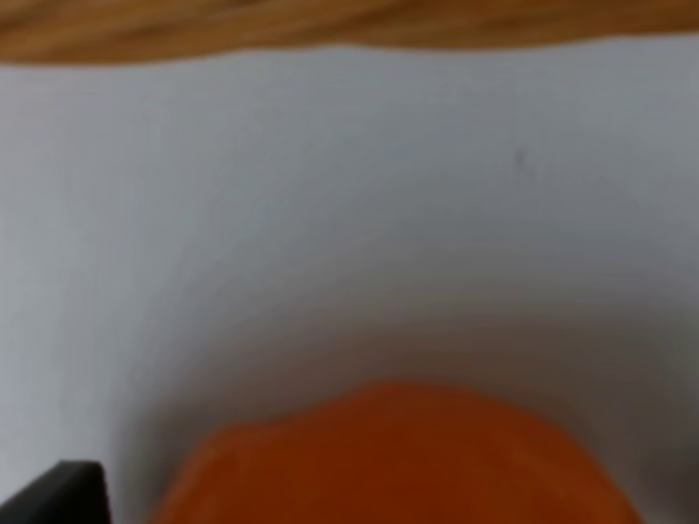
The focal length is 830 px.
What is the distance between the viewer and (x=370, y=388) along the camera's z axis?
4.51 inches

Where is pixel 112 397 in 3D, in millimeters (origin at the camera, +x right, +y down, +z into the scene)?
(-37, 21, 130)

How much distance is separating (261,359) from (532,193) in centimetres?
4.8

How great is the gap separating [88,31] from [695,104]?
0.280 feet

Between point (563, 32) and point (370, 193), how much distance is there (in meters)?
0.035

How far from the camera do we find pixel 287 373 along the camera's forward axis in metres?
0.127

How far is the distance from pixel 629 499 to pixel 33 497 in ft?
0.286

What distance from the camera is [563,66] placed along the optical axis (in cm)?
11.9

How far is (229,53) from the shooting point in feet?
0.392

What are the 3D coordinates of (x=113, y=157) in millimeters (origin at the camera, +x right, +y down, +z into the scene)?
(-34, -15, 124)

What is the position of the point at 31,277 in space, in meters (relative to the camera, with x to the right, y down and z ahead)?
(-0.048, 0.002, 0.128)

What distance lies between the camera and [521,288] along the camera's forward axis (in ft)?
0.406

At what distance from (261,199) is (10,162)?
3.7cm

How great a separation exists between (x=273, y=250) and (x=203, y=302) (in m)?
0.013

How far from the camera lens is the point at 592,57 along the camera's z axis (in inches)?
4.65

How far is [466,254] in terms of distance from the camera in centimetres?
12.4

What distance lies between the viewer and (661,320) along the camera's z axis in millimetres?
123

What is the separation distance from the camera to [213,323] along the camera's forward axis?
12.7 centimetres
